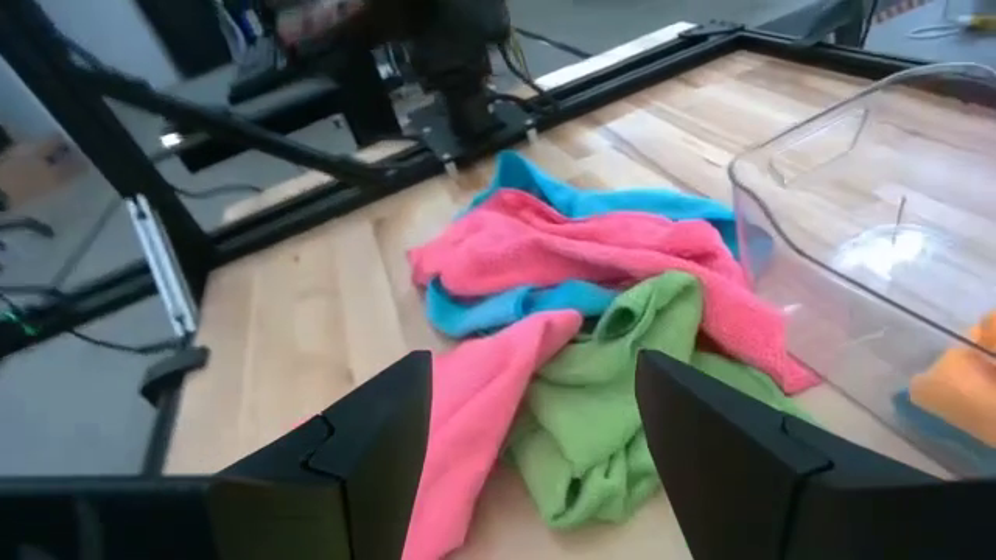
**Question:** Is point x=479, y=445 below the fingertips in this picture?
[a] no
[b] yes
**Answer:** b

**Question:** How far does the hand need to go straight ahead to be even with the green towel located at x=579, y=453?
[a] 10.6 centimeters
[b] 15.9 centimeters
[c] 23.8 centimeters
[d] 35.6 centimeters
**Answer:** a

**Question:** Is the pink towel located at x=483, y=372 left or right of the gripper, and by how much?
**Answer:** 1.6 centimeters left.

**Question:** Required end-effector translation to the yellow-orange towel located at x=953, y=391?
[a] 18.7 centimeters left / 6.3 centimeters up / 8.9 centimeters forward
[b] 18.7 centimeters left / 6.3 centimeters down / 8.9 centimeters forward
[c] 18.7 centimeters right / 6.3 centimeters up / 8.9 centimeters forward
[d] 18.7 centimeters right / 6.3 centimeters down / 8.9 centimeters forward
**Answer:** d

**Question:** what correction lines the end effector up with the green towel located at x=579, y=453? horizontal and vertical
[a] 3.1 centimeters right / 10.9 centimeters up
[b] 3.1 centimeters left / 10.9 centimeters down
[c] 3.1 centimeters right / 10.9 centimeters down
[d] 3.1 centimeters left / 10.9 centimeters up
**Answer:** c

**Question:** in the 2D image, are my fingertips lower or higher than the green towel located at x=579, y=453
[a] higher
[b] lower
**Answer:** a

